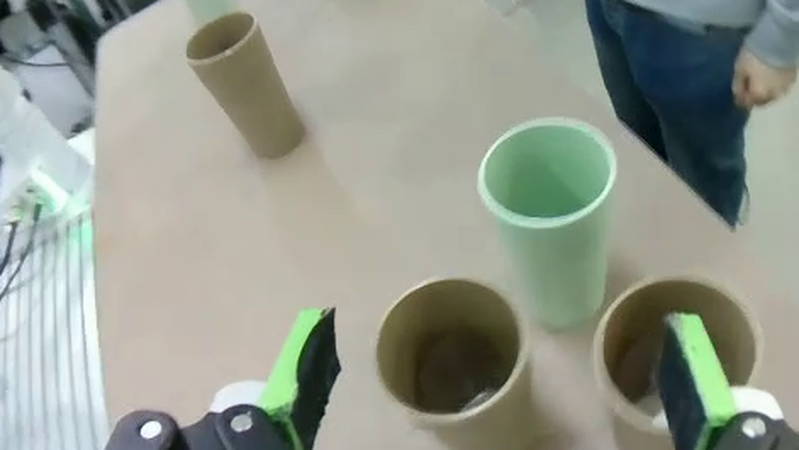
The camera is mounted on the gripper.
Which way along the image's horizontal axis does the brown cup at (229, 58) need to go to meet the mint cup at (547, 177)? Reply with left or right.
right
Moving the taupe cup at (630, 333) so it sits at the brown cup at (229, 58): farther from the camera, or closer to the camera?
farther
Which horizontal direction must the taupe cup at (630, 333) itself travel to be centred in the picture?
left
The brown cup at (229, 58) doesn't move. Which direction in the frame, up or down, does the taupe cup at (630, 333) have to travel to reach it?
up
Is the width of the brown cup at (229, 58) shorter than 150 millimetres?
yes
Is the brown cup at (229, 58) located up or down from the mint cup at (547, 177), as seen in the picture?
up
